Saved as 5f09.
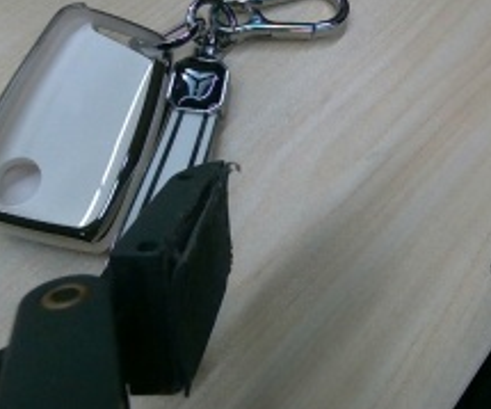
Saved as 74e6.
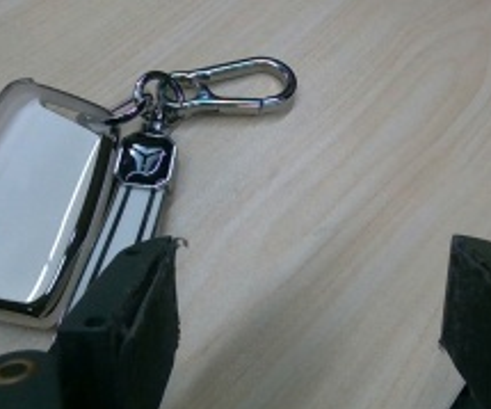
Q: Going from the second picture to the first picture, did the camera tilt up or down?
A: down
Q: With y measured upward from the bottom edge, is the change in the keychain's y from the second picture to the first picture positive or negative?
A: positive
